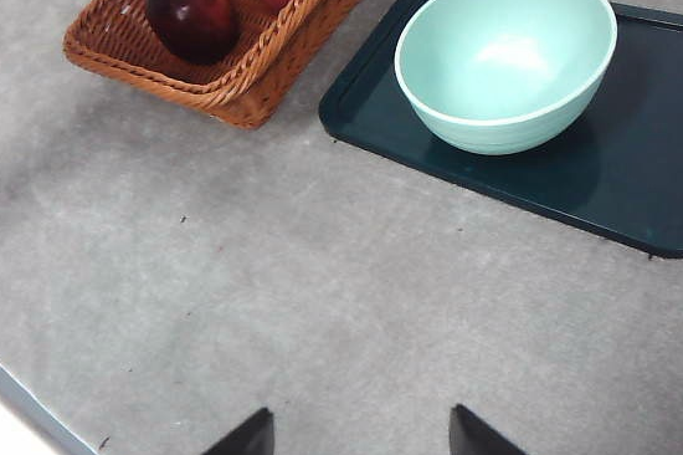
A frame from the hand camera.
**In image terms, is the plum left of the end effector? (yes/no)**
Yes

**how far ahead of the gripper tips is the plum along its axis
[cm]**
35.6cm

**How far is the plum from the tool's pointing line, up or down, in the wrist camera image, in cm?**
10.8cm up

